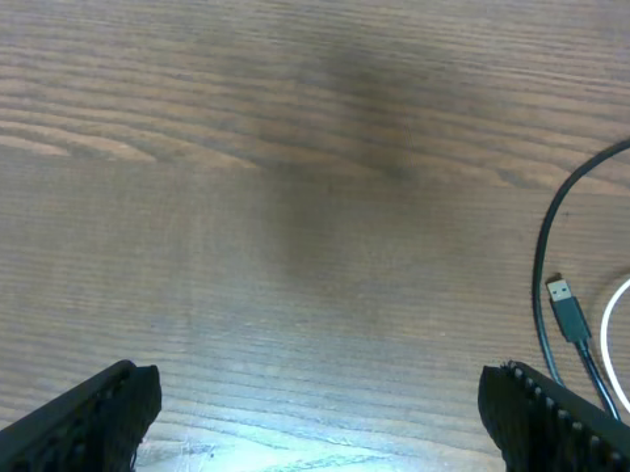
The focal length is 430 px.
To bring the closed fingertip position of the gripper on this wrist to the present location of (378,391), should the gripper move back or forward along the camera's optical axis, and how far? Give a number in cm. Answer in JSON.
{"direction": "forward", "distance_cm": 17.8}

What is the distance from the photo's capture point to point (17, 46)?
31.9 centimetres

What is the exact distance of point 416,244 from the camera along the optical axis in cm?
29.1

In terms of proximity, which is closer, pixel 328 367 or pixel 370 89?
pixel 328 367

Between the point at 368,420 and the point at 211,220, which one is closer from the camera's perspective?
the point at 368,420

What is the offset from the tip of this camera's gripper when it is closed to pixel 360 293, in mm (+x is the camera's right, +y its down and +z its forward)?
(30, 4, 190)

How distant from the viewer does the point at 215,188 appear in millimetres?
298

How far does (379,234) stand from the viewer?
0.959ft

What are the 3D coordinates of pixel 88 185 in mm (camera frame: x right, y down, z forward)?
(-158, -35, 298)

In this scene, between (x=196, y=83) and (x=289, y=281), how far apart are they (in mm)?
161

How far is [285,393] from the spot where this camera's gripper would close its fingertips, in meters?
0.19

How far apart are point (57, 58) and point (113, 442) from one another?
1.073ft

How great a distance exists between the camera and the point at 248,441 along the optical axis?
26.7 centimetres

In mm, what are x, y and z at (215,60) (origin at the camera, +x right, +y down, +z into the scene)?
(-74, -130, 317)

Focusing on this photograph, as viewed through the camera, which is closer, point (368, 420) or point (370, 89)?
point (368, 420)

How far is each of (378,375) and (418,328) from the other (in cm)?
4.0

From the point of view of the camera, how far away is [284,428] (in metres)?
0.27

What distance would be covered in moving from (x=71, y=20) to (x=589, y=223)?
410mm

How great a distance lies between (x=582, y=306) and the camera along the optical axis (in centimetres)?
28.4

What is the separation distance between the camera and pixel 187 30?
1.057 ft

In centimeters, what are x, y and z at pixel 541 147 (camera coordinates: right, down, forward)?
(16.4, -6.4, 30.5)

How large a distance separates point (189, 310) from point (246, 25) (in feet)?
0.70

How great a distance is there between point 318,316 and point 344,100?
0.16 metres

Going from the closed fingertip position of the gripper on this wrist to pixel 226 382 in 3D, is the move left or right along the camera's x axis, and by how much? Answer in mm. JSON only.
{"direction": "left", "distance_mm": 57}

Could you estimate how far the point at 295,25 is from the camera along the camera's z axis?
0.32 m
